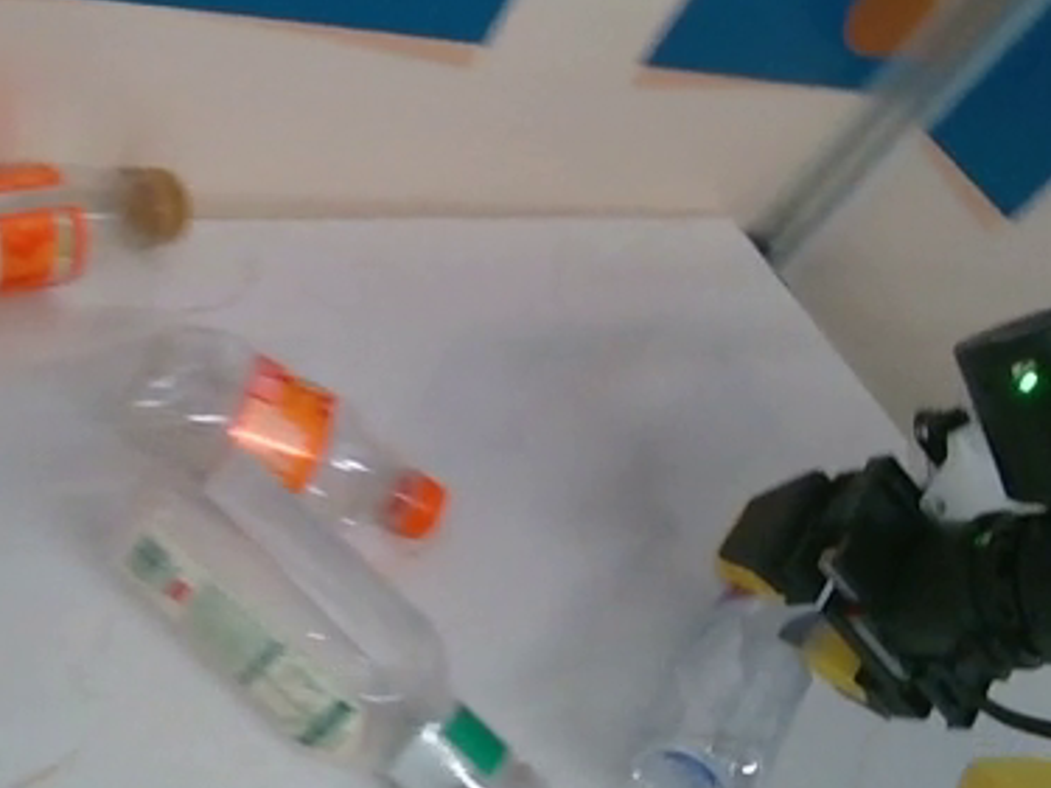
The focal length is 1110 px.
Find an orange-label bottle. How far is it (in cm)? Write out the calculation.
Location: (281, 422)
Edge pixels: (240, 408), (326, 442)
Size in pixels = √((326 − 240)² + (442 − 408)²) = 92 px
Actual size ≈ 4.0 cm
Depth = focal length × actual size ÷ size in pixels = 1110 × 4.0 ÷ 92 = 48.3 cm
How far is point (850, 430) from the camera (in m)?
0.761
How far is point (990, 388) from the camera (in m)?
0.377
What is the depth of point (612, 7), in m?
0.635
